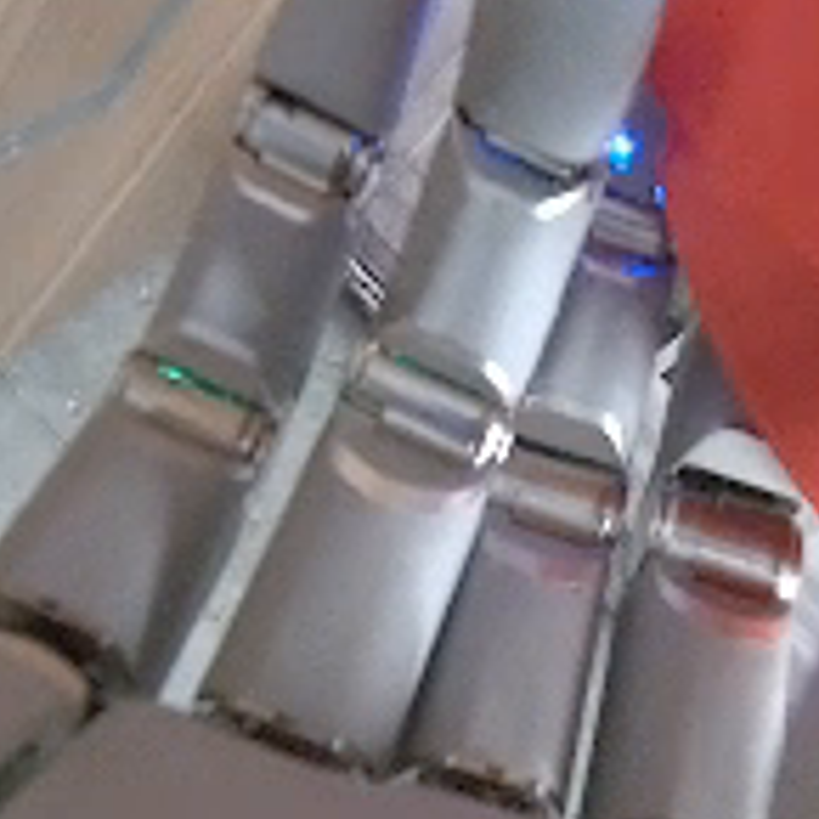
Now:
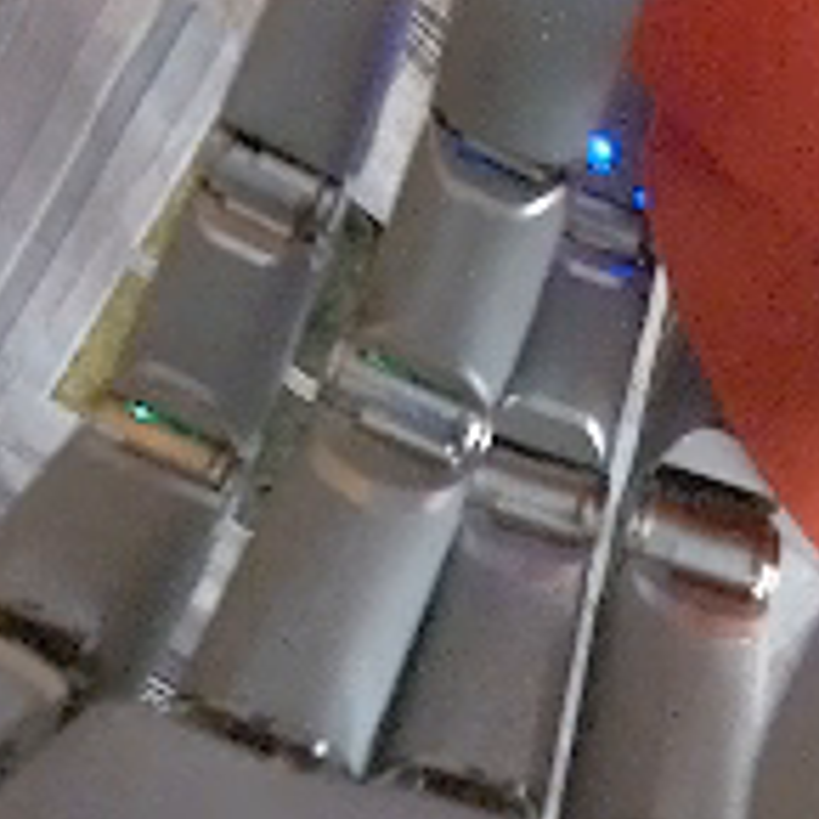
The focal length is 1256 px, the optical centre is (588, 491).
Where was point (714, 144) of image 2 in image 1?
moved
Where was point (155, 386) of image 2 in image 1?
moved
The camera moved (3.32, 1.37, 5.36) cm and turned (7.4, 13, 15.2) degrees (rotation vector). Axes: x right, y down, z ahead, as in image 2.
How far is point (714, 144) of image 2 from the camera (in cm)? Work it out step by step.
Match in image 1: it moved, so can't triangulate
Depth by eye: about 11.3 cm
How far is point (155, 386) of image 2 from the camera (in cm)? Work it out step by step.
Match in image 1: it moved, so can't triangulate
Depth by eye: about 11.1 cm
